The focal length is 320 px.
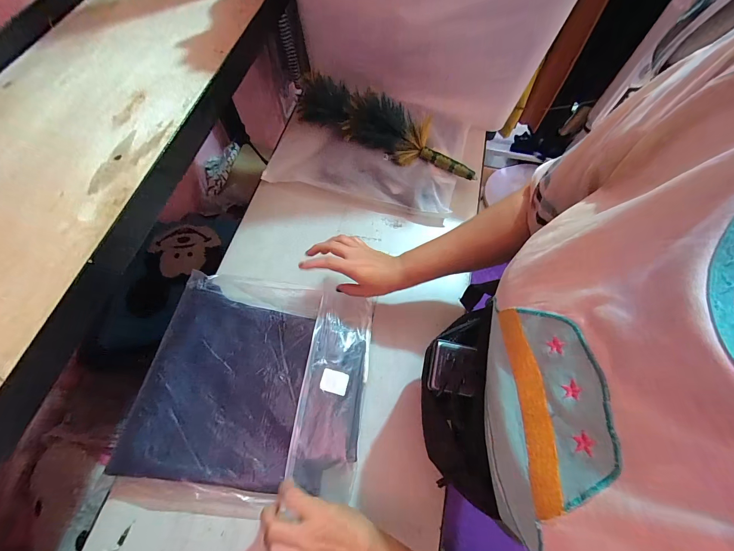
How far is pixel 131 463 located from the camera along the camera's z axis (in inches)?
16.52

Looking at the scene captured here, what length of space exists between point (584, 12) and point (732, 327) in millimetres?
1176

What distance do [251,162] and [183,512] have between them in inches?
41.95

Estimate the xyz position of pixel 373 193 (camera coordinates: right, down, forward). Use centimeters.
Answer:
(1.2, -16.1, 63.1)

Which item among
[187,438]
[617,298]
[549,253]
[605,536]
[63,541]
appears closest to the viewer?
[605,536]

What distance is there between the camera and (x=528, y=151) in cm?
150.6

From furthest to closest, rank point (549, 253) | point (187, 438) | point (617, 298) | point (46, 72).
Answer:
point (46, 72) → point (187, 438) → point (549, 253) → point (617, 298)

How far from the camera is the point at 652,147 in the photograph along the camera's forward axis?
210 mm

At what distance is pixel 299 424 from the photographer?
0.45 meters

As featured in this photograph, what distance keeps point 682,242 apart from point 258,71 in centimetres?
141.8

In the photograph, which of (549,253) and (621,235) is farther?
(549,253)

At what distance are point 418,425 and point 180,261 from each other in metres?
0.74

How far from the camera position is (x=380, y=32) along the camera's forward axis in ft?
1.78

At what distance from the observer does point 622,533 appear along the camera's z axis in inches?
6.17

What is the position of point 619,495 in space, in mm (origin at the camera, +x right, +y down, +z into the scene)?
(129, 112, 163)

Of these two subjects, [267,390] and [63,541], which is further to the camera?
[63,541]

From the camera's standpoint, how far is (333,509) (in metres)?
0.37

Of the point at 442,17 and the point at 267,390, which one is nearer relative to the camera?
the point at 267,390

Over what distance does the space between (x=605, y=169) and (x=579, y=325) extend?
133mm

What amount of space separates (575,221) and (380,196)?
421mm

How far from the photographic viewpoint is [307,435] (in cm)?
44.0

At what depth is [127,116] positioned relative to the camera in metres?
0.49

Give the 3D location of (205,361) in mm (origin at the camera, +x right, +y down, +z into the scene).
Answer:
(-242, 129, 480)
